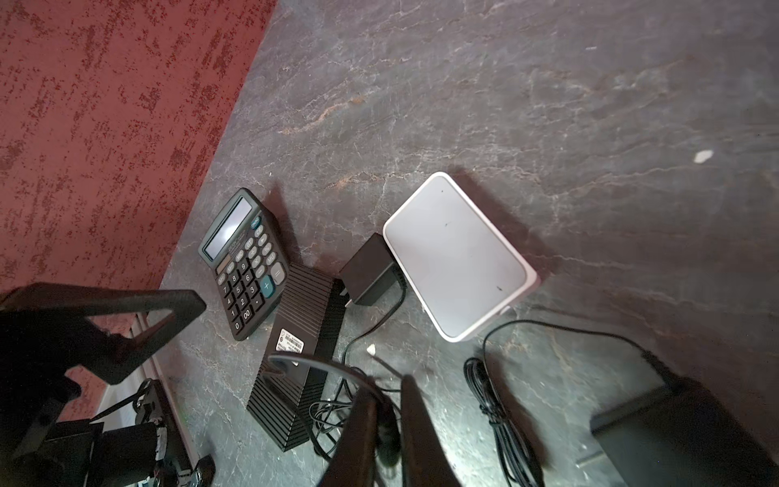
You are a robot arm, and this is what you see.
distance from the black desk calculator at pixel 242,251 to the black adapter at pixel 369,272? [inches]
approx. 8.2 inches
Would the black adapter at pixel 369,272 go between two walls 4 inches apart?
yes
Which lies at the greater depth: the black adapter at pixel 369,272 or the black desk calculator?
the black desk calculator
